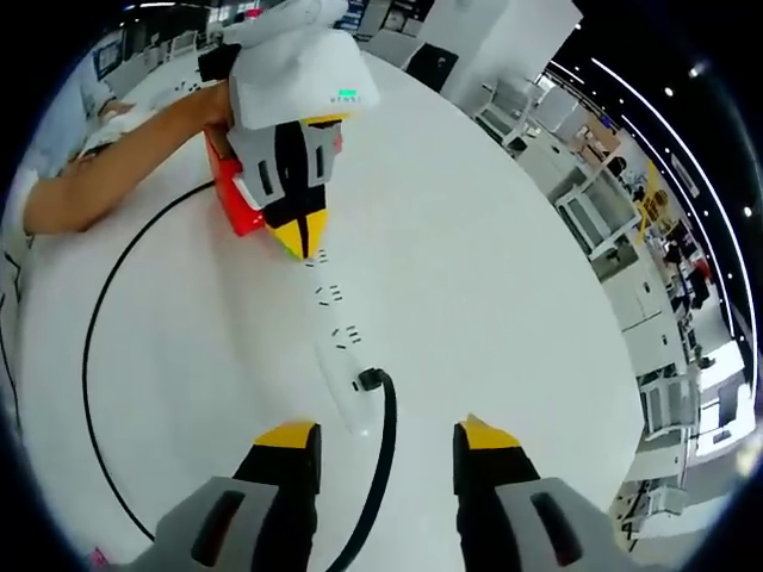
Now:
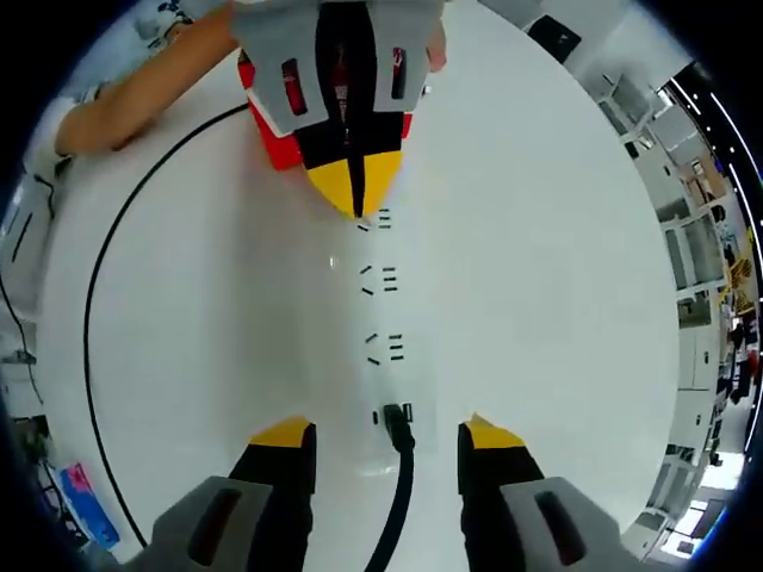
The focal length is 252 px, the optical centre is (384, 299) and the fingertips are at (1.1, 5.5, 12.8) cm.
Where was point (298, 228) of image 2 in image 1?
[264, 273]
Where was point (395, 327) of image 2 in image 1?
[349, 321]
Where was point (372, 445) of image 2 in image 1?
[358, 410]
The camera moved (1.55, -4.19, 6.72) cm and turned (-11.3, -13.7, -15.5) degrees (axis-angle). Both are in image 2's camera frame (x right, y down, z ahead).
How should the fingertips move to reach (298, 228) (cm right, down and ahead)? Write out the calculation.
In image 1: (264, 273)
Lens distortion: too large to triangulate
Estimated depth ≈ 15.5 cm
Right of the camera ≈ -5.7 cm
Down from the camera ≈ -4.7 cm
Offset = (right, down, depth) - fingertips = (-5.7, -4.7, 15.5) - (1.1, 5.5, 12.8) = (-6.8, -10.2, 2.7) cm
Would closing now pinch that exact spot? no
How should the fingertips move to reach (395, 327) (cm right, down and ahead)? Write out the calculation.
In image 1: (349, 321)
Lens distortion: small
Corrected for the turn = (349, 321) rotated by (11.3, 13.7, 15.5) degrees = (411, 270)
Disparity in y = 270 - 327 = -57 px
Pixels from centre = 270 - 299 = -29 px
Depth = (focal length * move down - pixels from centre * move ahead) / disparity = (252 * (-4.19) - (-29) * 6.72) / (-57) = (-1055.88 - (-194.88)) / (-57) = -861 / (-57) = 15.1 cm
Right of the camera = (x - centre x) * depth / focal length = (395 - 384) * 15.1 / 252 = 0.7 cm
Down from the camera = (y - centre y) * depth / focal length = (327 - 299) * 15.1 / 252 = 1.7 cm
Offset = (right, down, depth) - fingertips = (0.7, 1.7, 15.1) - (1.1, 5.5, 12.8) = (-0.4, -3.8, 2.3) cm
Would closing now pinch that exact spot? no
